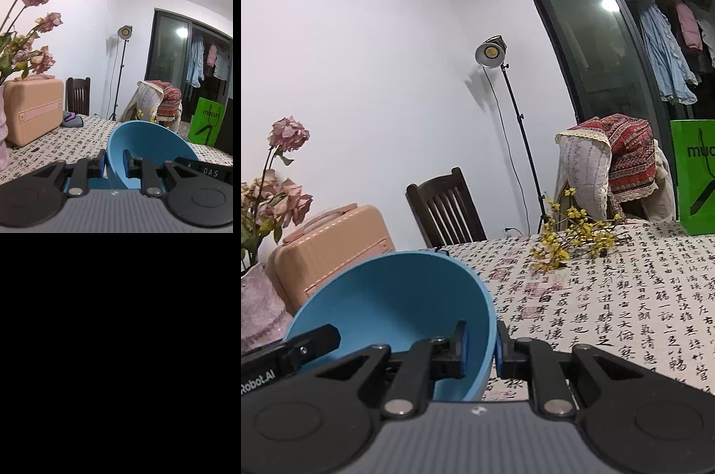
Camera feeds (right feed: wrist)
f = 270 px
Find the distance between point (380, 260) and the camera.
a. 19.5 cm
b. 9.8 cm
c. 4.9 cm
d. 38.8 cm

a. 19.5 cm

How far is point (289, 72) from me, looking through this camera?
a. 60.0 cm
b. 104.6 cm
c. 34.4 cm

a. 60.0 cm

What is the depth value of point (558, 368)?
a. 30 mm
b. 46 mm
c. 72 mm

c. 72 mm

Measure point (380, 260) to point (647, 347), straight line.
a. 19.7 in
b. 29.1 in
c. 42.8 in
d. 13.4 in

d. 13.4 in

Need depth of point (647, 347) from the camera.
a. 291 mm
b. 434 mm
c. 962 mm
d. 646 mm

a. 291 mm

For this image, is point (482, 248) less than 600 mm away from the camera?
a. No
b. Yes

a. No

